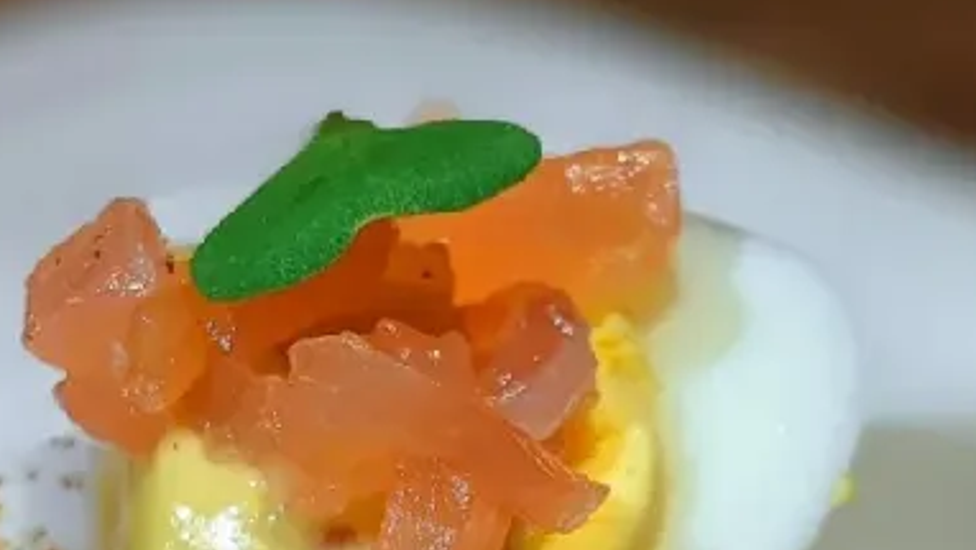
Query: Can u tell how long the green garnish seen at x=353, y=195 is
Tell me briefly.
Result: About 0.8in.
